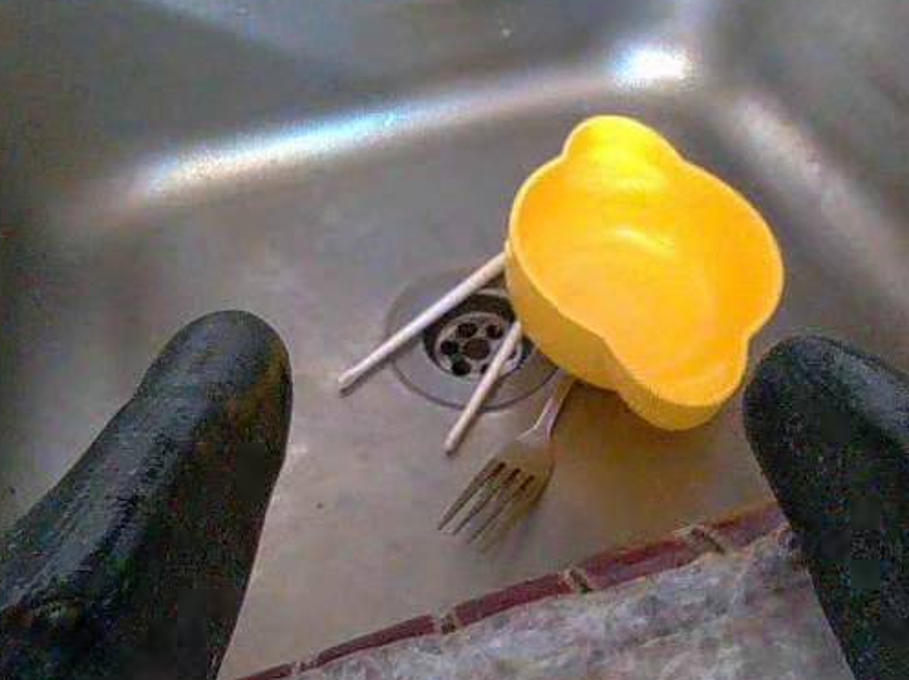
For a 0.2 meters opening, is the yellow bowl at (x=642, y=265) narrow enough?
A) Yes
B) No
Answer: A
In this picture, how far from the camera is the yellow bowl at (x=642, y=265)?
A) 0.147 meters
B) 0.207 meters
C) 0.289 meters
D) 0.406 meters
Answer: C
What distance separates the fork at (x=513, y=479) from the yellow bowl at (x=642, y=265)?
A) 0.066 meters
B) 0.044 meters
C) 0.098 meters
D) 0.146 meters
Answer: C
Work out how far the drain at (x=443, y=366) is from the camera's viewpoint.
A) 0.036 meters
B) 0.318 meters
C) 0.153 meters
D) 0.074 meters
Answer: B
